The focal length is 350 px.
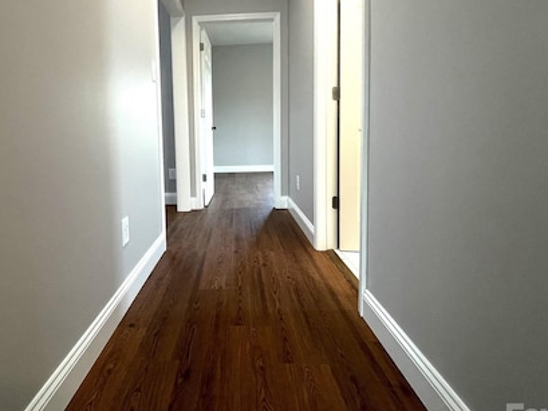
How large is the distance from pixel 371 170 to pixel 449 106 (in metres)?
0.53

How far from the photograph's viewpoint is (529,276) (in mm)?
749

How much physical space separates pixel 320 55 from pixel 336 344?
1.63 m

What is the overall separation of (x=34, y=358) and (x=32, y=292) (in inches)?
6.3

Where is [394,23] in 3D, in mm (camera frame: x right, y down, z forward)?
(386, -604, 1163)

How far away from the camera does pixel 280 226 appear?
2984mm

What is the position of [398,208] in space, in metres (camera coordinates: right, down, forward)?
(0.39, 0.00, 1.25)

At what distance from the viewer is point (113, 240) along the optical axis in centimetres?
135

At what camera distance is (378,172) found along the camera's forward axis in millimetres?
1382

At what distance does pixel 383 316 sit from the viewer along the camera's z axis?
1396mm

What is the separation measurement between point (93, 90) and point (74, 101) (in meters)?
0.16

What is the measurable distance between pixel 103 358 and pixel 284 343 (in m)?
0.65

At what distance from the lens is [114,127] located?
1339 mm

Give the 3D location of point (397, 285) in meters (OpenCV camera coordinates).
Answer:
(0.39, 0.25, 1.29)

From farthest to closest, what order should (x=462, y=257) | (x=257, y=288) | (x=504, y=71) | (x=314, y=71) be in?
(x=314, y=71)
(x=257, y=288)
(x=462, y=257)
(x=504, y=71)

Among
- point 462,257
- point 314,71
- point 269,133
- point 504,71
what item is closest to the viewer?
point 504,71

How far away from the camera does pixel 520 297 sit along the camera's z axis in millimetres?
776

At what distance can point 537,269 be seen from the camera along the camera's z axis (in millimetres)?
731

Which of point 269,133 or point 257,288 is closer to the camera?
point 257,288

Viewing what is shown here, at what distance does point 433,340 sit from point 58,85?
126 centimetres

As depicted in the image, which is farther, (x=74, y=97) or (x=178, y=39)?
(x=178, y=39)

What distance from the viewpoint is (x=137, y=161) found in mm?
1691

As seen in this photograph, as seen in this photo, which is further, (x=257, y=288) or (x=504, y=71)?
(x=257, y=288)
